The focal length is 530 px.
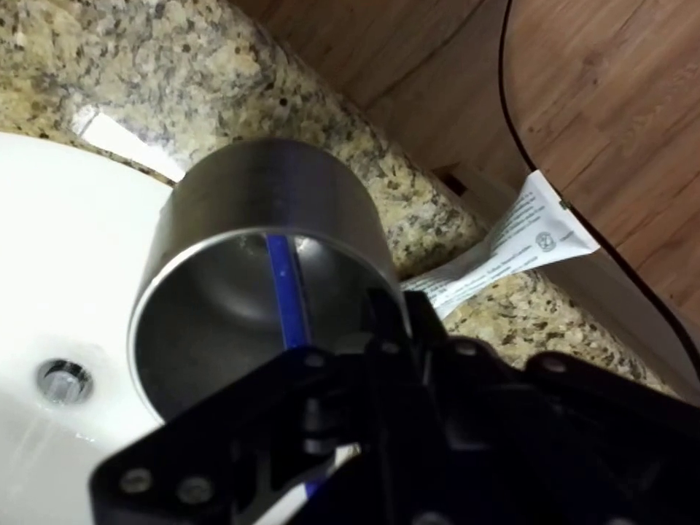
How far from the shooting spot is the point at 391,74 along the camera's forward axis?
1.14 metres

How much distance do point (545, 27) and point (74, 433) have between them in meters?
1.11

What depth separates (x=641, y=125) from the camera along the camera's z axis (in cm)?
123.2

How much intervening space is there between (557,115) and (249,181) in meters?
1.18

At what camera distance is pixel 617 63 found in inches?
46.06

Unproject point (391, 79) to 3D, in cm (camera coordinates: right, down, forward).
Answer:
(8.7, -38.8, 114.7)

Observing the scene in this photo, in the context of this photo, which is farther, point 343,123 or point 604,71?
point 604,71

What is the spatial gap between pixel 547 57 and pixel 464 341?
1173 mm

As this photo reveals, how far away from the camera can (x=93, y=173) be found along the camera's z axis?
31.9 cm

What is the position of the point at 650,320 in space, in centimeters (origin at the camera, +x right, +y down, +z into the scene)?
(31.8, 6.2, 59.8)

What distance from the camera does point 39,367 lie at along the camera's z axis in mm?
514

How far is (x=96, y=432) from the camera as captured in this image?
0.55m

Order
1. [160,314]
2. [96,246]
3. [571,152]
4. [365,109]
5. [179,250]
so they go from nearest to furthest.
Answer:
[179,250], [160,314], [96,246], [365,109], [571,152]

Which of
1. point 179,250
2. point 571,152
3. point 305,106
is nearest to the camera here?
point 179,250

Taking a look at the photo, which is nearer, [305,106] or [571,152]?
[305,106]

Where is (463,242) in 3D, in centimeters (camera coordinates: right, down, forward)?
(6.9, -1.2, 33.7)

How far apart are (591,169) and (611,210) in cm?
12.0

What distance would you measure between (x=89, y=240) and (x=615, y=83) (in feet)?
3.75

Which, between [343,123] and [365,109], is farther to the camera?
[365,109]

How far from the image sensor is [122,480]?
0.08m

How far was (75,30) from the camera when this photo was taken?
10.42 inches

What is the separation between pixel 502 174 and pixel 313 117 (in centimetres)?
102.9

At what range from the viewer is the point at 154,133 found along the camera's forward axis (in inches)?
11.46
